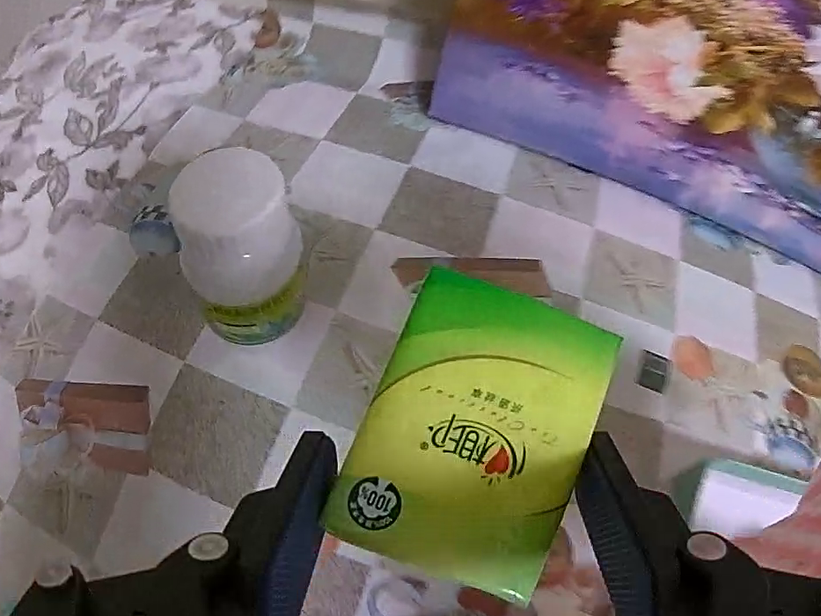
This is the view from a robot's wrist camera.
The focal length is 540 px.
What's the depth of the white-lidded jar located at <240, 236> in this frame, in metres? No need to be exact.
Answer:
0.20 m
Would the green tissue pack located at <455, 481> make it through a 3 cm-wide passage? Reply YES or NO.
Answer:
NO
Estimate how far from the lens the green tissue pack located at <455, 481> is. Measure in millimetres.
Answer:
104 mm
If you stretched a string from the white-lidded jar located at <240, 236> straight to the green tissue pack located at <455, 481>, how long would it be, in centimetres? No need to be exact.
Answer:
14 cm
